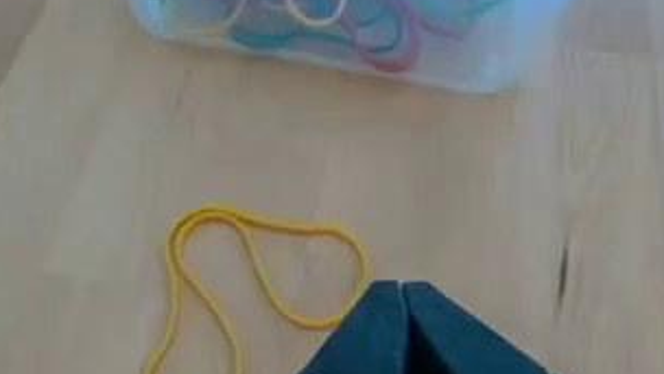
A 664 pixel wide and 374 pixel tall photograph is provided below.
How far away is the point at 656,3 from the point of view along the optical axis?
0.355m

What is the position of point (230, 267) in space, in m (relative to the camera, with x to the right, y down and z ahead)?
(-0.038, 0.030, 0.259)

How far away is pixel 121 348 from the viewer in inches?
9.43

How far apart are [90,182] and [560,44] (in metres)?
0.220

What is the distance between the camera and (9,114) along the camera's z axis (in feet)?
0.930

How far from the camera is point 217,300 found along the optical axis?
0.252 meters

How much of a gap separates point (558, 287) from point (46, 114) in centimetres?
21.3

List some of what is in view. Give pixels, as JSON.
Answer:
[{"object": "yellow band", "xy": [208, 213]}]

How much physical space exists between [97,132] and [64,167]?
0.79 inches

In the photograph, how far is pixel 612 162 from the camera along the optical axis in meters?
0.301

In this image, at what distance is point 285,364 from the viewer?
0.243m

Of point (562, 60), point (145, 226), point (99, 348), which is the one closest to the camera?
point (99, 348)

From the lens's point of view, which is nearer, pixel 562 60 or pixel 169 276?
pixel 169 276

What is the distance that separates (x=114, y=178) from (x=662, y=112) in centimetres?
23.8

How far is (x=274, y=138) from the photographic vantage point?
0.953 ft

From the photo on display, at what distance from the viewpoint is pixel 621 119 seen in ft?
1.031

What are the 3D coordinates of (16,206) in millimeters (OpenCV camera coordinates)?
(-119, 7, 263)

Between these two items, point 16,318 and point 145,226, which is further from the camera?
point 145,226
